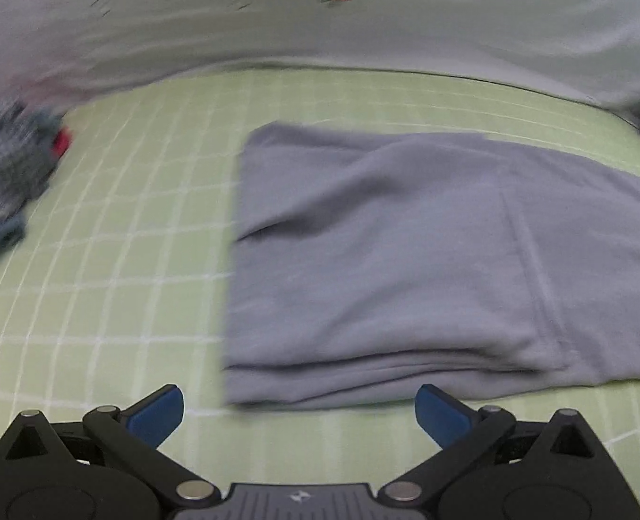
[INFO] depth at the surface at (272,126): 29.2 cm
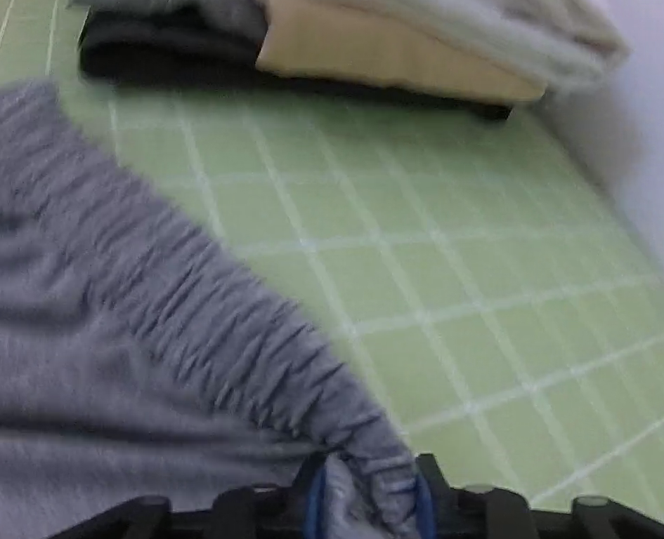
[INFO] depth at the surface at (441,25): 23.4 cm
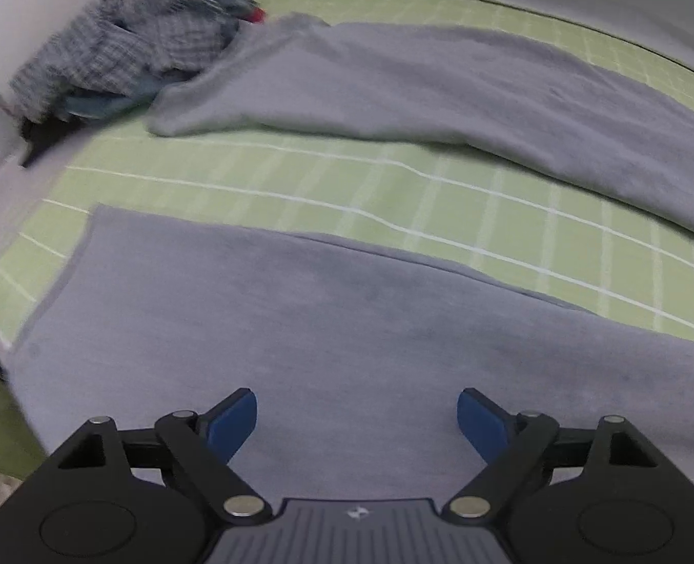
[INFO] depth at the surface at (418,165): 25.0 cm
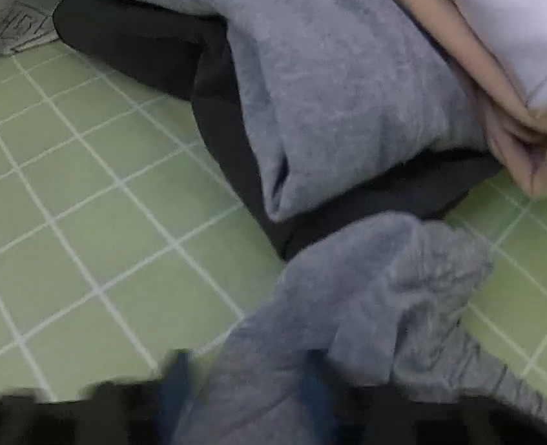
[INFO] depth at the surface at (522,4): 13.2 cm
